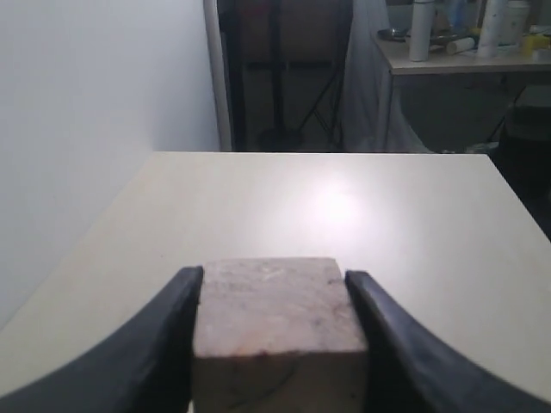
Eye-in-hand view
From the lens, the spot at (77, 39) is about 622 millimeters away.
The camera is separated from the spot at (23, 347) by 478 millimeters.
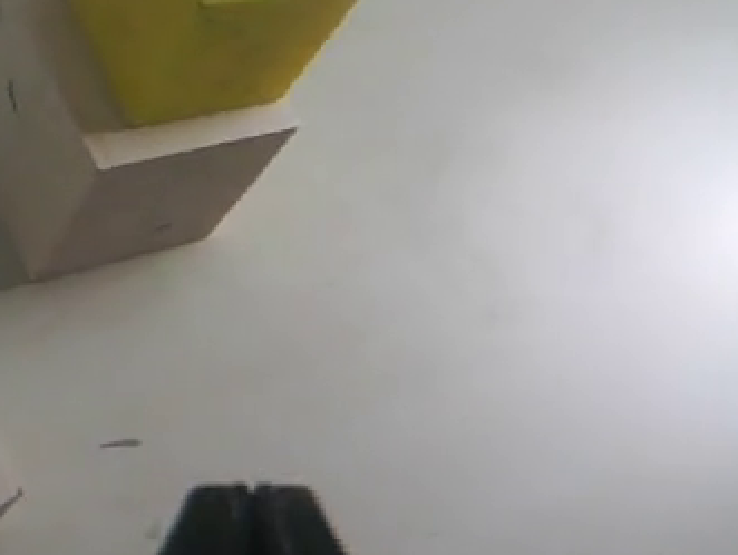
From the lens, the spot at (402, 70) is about 526 millimeters away.
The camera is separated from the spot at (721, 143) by 628 millimeters.
